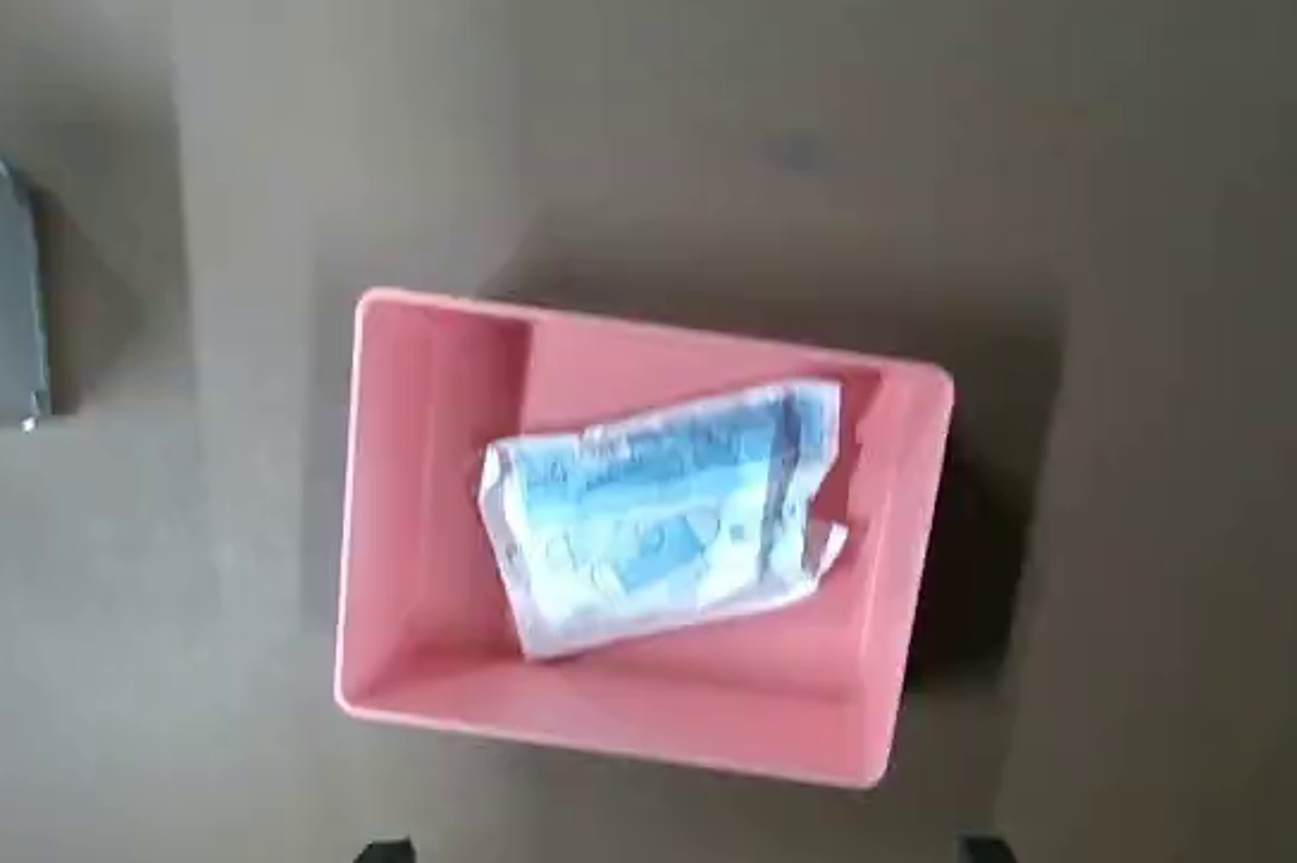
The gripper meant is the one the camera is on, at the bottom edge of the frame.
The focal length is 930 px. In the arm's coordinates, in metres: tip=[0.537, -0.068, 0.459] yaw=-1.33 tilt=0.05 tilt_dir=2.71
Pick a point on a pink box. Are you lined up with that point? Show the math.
Pink box: at (613, 721)
Spot straight below the gripper: (757, 505)
Gap right in the picture ≈ -0.087 m
Gap up in the picture ≈ -0.126 m
Picture right, in the arm's axes = (cos(yaw), sin(yaw)) = (cos(-1.33), sin(-1.33)) = (0.238, -0.971)
Picture up, in the arm's axes = (-sin(yaw), cos(yaw)) = (0.971, 0.238)
Move = gap right × picture right + gap up × picture up = -0.087 × (0.238, -0.971) + (-0.126) × (0.971, 0.238) = (-0.143, 0.054) m
Goal = tip + move = (0.537, -0.068) + (-0.143, 0.054) = (0.394, -0.014) m
Length of the move = √((-0.143)² + 0.054²) = 0.153 m
Lined up (within 0.02 m)? 0.153 ≥ 0.02, so no
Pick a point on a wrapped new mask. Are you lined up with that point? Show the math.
Wrapped new mask: at (659, 516)
Spot straight below the gripper: (757, 505)
Gap right in the picture ≈ -0.061 m
Gap up in the picture ≈ -0.007 m
Picture right, in the arm's axes = (cos(yaw), sin(yaw)) = (cos(-1.33), sin(-1.33)) = (0.238, -0.971)
Picture up, in the arm's axes = (-sin(yaw), cos(yaw)) = (0.971, 0.238)
Move = gap right × picture right + gap up × picture up = -0.061 × (0.238, -0.971) + (-0.007) × (0.971, 0.238) = (-0.021, 0.058) m
Goal = tip + move = (0.537, -0.068) + (-0.021, 0.058) = (0.516, -0.010) m
Length of the move = √((-0.021)² + 0.058²) = 0.062 m
Lined up (within 0.02 m)? 0.062 ≥ 0.02, so no
